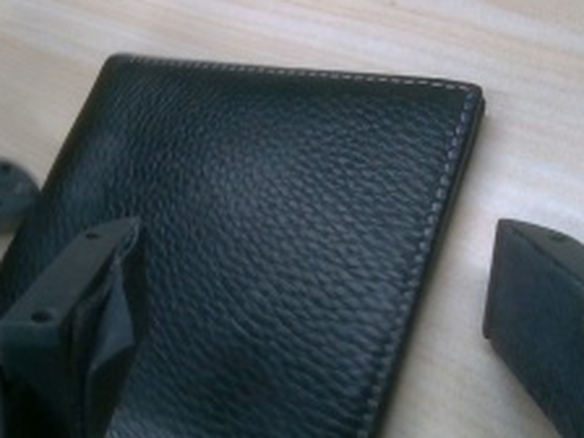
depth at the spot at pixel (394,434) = 4.5 inches
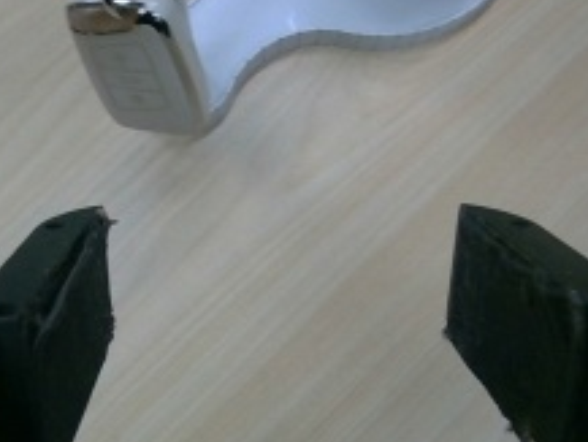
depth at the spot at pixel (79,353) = 3.3 inches
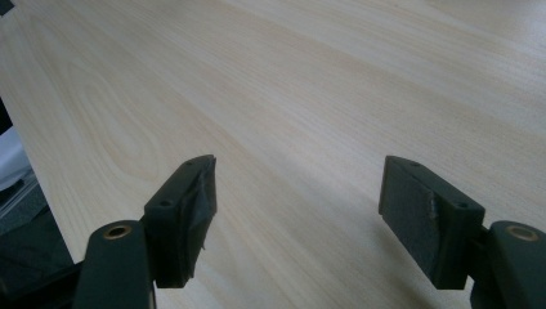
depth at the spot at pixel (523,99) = 4.9 inches
